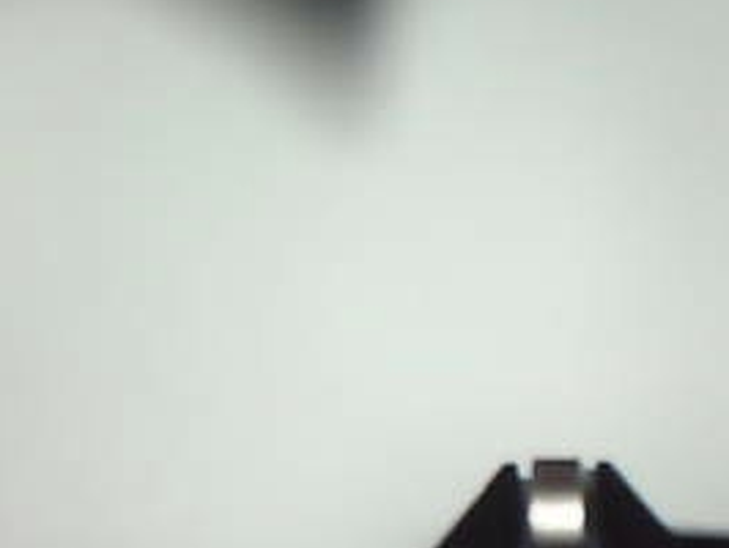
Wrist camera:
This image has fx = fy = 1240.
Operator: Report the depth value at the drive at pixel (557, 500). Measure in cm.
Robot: Around 9.3 centimeters.
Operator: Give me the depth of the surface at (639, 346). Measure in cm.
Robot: Around 23.2 centimeters.
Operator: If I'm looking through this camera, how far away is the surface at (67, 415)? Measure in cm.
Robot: Around 21.1 centimeters.
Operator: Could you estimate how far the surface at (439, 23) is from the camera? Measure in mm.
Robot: Around 298 millimeters.
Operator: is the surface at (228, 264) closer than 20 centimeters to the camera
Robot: No.
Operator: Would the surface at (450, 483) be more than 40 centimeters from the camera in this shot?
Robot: No.
